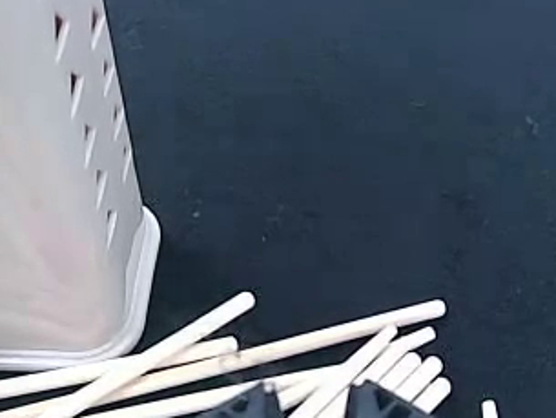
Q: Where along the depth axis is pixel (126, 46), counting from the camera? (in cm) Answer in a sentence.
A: The estimated depth of pixel (126, 46) from the camera is 34.3 centimeters.
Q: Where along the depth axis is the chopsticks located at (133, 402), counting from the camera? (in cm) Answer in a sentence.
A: The range from the camera to the chopsticks located at (133, 402) is 23.7 centimeters.
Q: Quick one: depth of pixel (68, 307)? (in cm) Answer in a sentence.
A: Pixel (68, 307) is at a depth of 23.0 centimeters.
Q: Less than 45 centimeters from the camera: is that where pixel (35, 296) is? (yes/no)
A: Yes
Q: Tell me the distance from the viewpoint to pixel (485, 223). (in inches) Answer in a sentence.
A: Looking through the camera, pixel (485, 223) is about 10.7 inches away.
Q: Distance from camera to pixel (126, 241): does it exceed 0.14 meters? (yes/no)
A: Yes
